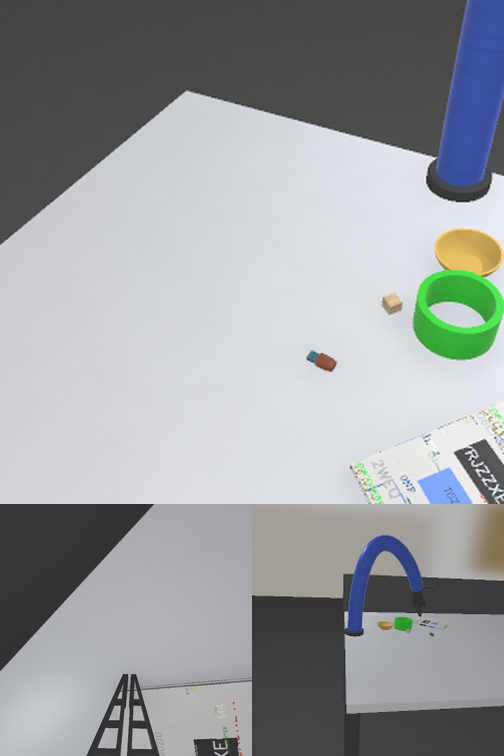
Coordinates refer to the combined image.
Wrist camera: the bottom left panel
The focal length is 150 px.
What's the distance to the spot at pixel (211, 531) from the camera position (inches)? Reply in plain English.
Seen from the camera, the spot at pixel (211, 531) lies at a depth of 5.4 in.
the spot at pixel (43, 521) further from lens than the spot at pixel (225, 625)
Return a boolean.
True
Depth-wise, how much farther is the spot at pixel (13, 573) than the spot at pixel (117, 554) (inches)? Reply in plain English.
The spot at pixel (13, 573) is more remote from the camera than the spot at pixel (117, 554) by 4.0 in.
